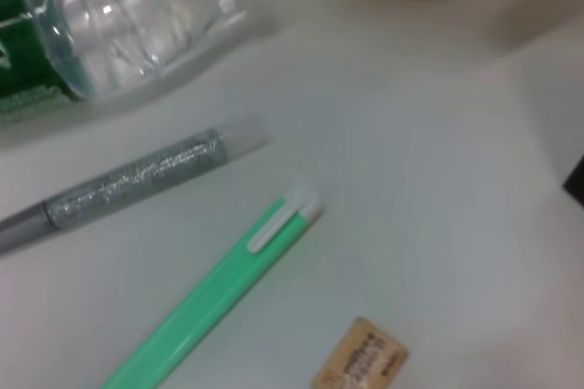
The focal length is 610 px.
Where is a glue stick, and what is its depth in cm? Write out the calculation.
Position in the image: (126, 190)
Edges: (112, 169), (128, 206)
Size in pixels = √((128 - 112)² + (206 - 169)²) = 40 px
Actual size ≈ 1.7 cm
Depth = focal length · actual size / size in pixels = 610 · 1.7 / 40 = 25.9 cm
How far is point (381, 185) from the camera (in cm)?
25.5
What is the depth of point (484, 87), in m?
0.265
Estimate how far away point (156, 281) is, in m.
0.252
